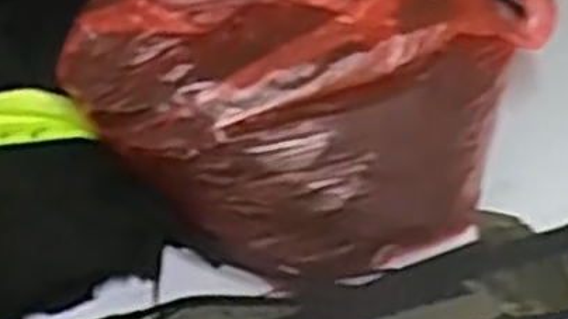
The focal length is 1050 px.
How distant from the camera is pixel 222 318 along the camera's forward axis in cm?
62.0

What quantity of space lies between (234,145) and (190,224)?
74mm

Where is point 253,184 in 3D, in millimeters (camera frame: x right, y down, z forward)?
(-18, 15, 622)

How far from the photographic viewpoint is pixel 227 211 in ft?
2.09

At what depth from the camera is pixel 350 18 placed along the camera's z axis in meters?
0.64

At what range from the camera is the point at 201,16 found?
651 mm

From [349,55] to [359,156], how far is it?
0.06 meters

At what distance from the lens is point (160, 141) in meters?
0.63

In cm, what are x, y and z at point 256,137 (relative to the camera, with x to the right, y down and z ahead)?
(-1.6, -1.3, 61.4)

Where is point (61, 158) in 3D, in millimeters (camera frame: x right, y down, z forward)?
(-142, -1, 675)

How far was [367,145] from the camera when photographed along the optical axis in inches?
24.51

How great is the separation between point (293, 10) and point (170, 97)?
0.351 ft

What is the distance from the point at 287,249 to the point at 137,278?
0.11 metres

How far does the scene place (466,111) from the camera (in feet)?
2.13

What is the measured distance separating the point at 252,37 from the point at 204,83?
0.163ft

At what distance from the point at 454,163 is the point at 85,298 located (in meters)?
0.24

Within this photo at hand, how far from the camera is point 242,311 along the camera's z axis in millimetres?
628

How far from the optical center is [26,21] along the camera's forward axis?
28.05 inches
